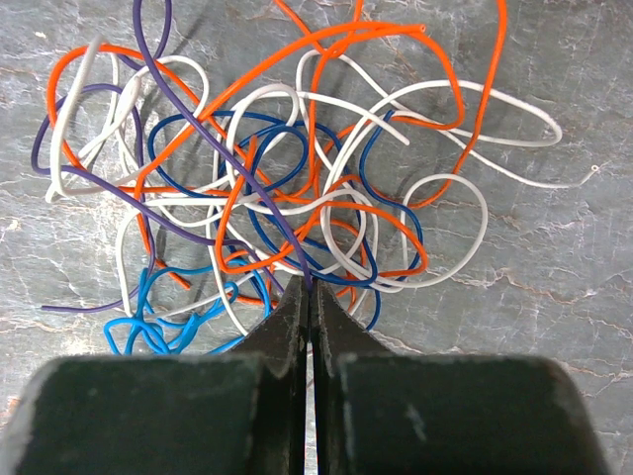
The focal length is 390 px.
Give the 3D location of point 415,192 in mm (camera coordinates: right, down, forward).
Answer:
(42, -19, 162)

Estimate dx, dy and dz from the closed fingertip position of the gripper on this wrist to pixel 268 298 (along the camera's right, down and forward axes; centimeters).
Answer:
(-1.8, 0.8, 1.9)

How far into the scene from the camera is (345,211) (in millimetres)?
162

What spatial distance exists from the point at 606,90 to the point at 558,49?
28 mm

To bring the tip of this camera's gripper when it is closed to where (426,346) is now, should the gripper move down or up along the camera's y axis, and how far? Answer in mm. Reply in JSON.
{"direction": "down", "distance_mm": 34}

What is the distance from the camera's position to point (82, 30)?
13.6 centimetres

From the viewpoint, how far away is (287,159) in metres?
0.154

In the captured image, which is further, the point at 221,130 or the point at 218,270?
the point at 218,270

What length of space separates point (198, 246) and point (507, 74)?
0.143 m

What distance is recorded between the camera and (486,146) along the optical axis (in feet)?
0.520

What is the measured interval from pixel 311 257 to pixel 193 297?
0.180 feet

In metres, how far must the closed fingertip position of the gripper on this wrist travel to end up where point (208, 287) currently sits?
0.048

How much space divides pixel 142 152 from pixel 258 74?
0.054 m

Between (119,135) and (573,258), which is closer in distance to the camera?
(119,135)

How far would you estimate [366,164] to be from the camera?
157mm

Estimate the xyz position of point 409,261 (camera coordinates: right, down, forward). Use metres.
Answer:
(0.042, 0.010, 0.171)

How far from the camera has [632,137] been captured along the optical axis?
0.528ft

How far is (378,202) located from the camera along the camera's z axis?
0.162 m

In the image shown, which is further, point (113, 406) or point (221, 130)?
point (221, 130)

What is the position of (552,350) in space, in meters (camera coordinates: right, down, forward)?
(0.118, 0.056, 0.190)

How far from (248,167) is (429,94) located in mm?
76

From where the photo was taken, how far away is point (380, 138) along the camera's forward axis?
0.154m

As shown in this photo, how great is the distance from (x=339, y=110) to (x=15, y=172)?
0.423 feet

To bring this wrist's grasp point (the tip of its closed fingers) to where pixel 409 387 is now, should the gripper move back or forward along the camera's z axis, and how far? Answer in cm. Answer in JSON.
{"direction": "back", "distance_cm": 11.6}

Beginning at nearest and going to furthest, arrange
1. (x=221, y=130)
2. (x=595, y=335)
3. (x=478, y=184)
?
1. (x=221, y=130)
2. (x=478, y=184)
3. (x=595, y=335)

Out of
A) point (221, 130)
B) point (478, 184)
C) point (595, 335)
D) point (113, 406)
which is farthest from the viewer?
point (595, 335)

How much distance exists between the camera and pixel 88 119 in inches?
5.72
